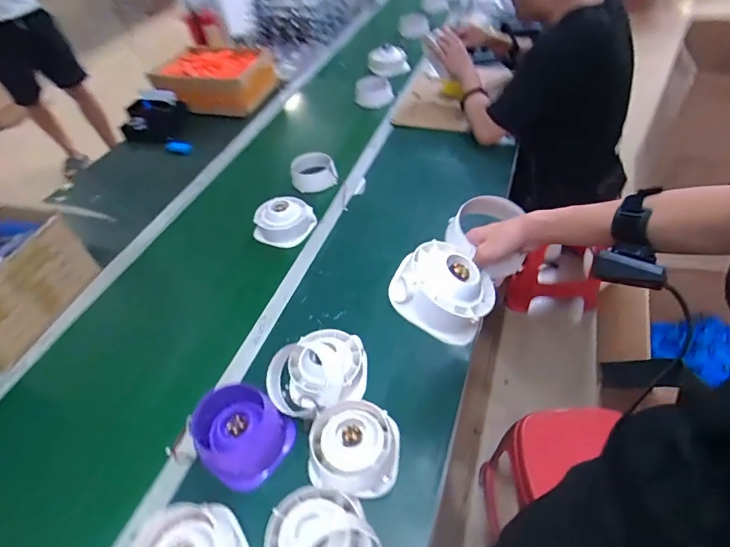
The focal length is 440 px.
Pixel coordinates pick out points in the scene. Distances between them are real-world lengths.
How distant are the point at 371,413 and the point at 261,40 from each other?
1781 mm

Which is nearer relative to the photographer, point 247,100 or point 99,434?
point 99,434

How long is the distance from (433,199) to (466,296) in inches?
27.95

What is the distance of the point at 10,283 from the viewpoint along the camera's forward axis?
0.823 m

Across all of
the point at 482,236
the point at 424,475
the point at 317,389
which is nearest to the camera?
the point at 482,236

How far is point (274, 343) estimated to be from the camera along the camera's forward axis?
0.892m

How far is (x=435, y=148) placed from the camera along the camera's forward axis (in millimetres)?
1224

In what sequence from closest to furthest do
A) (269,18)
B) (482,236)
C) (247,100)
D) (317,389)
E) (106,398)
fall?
(482,236)
(317,389)
(106,398)
(247,100)
(269,18)

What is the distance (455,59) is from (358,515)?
1230 mm

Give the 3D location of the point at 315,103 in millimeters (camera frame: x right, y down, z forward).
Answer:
(-184, -636, 1659)

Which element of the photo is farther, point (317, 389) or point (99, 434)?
point (99, 434)

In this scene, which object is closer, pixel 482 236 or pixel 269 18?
pixel 482 236

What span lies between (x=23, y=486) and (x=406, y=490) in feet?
2.717

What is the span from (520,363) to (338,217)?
889mm

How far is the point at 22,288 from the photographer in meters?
0.839

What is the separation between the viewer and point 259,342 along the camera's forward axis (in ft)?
2.836

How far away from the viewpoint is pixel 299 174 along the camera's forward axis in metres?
1.182

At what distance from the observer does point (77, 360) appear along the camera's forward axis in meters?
1.057

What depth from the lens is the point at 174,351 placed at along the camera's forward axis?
1.179 meters

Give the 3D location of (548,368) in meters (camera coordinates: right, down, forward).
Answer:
(0.659, 0.343, 1.530)

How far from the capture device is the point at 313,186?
46.80 inches

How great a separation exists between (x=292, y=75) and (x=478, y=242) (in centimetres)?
138.7

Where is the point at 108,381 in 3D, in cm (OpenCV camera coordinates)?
(-63.7, 27.1, 109.7)
